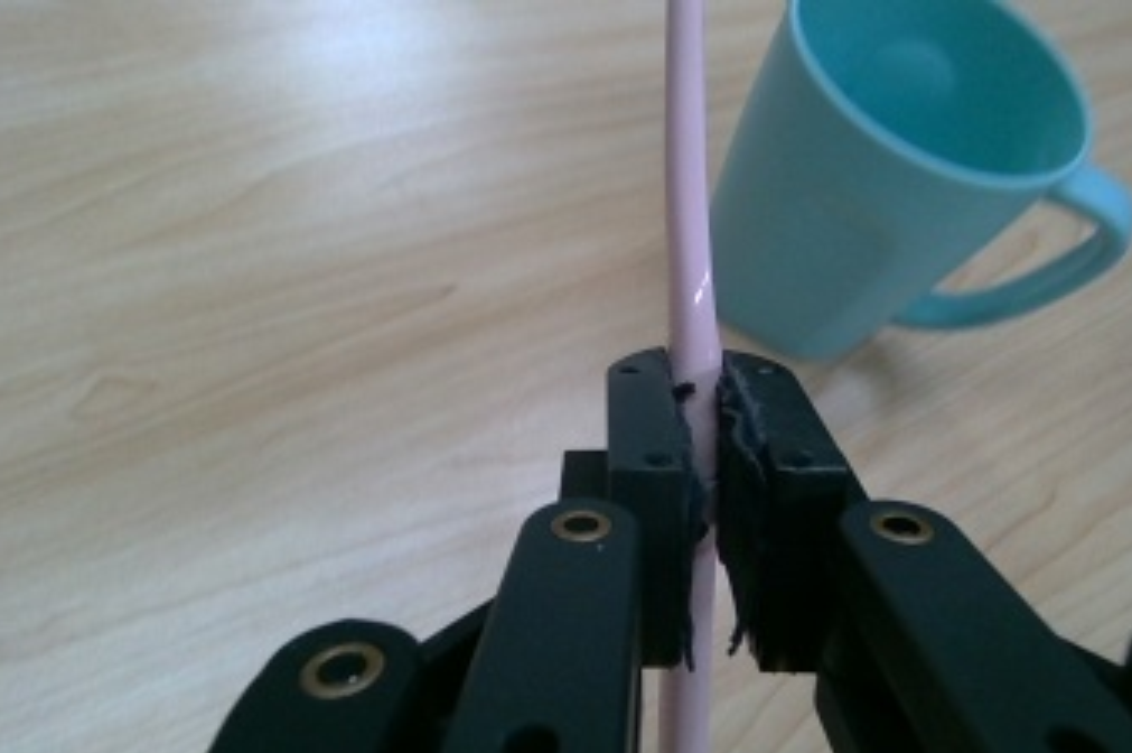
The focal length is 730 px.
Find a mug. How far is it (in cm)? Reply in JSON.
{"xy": [891, 166], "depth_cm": 18.1}
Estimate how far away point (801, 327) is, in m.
0.25
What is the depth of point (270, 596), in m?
0.19
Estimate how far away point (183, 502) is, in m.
0.19
